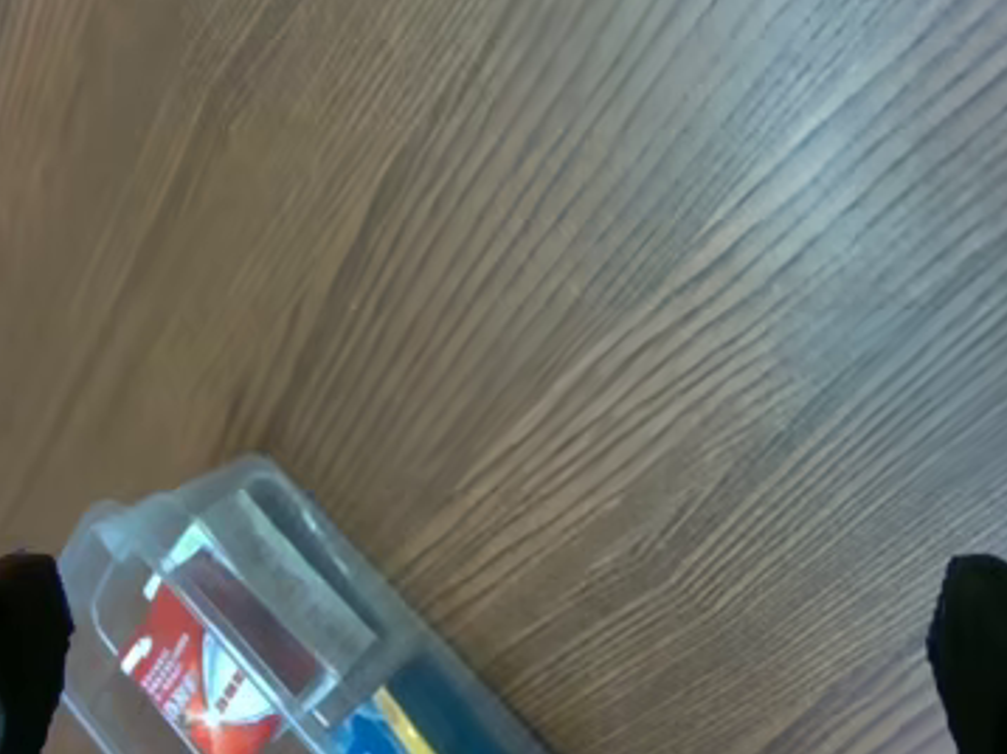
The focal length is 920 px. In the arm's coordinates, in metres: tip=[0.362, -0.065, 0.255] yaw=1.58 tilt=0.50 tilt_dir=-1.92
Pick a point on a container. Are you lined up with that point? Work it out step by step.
Container: pixel (254, 651)
Going straight down, the gripper lands at: (834, 202)
Offset right in the picture: about -0.227 m
Offset up in the picture: about -0.224 m
Picture right, in the arm's axes = (cos(yaw), sin(yaw)) = (cos(1.58), sin(1.58)) = (-0.009, 1.000)
Picture up, in the arm's axes = (-sin(yaw), cos(yaw)) = (-1.000, -0.009)
Move = offset right * picture right + offset up * picture up = -0.227 * (-0.009, 1.000) + (-0.224) * (-1.000, -0.009) = (0.226, -0.225) m
New position = tip + move = (0.362, -0.065) + (0.226, -0.225) = (0.588, -0.290) m
Length of the move = sqrt(0.226^2 + (-0.225)^2) = 0.319 m
Lined up (within 0.02 m)? 0.319 >= 0.02, so no
